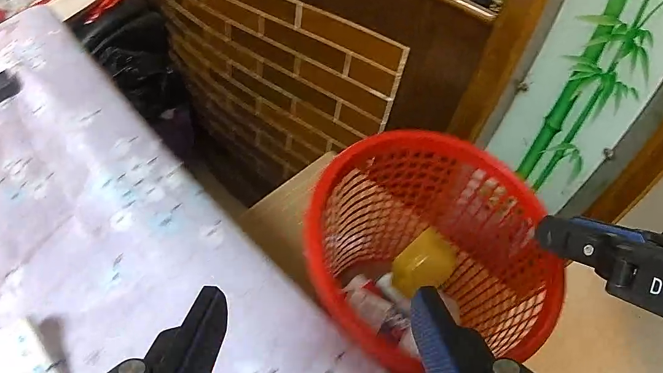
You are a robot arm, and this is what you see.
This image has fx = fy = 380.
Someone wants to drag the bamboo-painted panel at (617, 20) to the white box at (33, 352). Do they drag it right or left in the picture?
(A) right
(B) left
(B) left
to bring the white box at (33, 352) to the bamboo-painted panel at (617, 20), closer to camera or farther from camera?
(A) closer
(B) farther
(B) farther
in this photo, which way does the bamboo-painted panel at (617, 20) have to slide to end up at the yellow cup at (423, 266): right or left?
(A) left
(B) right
(A) left
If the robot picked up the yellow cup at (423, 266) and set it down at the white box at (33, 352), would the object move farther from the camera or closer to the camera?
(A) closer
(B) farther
(A) closer
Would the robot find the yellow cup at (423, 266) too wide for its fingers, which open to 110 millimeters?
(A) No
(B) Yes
(A) No
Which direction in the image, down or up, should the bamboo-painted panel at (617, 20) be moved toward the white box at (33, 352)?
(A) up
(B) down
(B) down
